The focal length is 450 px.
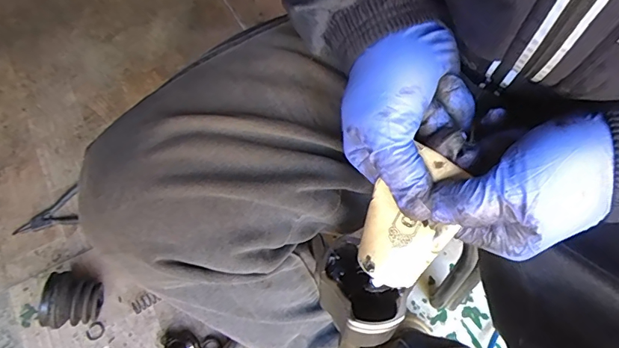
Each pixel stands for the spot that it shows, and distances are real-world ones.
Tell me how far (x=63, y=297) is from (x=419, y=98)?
654mm

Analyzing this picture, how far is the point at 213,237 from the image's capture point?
296mm

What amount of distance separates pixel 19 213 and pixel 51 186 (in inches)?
3.00

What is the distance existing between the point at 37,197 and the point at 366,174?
82.6 cm

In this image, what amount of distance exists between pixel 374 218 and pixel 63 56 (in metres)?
1.063

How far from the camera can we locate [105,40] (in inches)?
43.36

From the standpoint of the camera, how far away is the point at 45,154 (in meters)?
0.929

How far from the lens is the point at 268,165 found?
0.304 meters

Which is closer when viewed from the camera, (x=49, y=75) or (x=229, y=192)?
(x=229, y=192)

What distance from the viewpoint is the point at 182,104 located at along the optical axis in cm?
30.6

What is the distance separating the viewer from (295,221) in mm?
346

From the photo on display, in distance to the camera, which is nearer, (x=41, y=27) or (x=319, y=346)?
(x=319, y=346)

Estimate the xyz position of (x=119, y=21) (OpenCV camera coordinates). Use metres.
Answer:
(-0.481, -0.386, 1.135)

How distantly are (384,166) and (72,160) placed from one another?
84.4cm

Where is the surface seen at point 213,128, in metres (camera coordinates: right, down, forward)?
(-0.063, -0.030, 0.293)

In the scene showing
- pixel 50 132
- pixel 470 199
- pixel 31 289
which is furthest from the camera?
pixel 50 132

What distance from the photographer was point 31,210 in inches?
34.55

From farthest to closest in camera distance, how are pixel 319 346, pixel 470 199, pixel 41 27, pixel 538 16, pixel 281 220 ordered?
pixel 41 27
pixel 319 346
pixel 281 220
pixel 470 199
pixel 538 16

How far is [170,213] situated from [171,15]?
3.251 ft

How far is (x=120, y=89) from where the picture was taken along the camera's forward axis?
1.004 metres

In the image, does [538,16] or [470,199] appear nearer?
[538,16]

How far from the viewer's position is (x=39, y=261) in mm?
809

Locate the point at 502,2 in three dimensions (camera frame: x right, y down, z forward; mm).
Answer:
(82, -73, 190)
